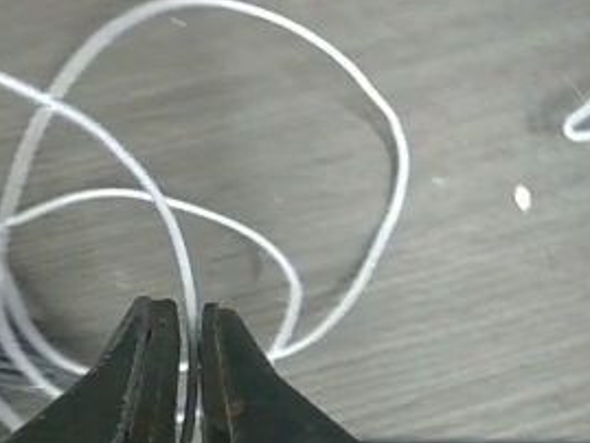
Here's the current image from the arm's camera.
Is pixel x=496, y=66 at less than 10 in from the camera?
Yes
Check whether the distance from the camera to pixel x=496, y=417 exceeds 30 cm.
No
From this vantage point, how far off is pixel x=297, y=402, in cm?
9.7
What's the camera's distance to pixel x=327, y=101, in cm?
21.0
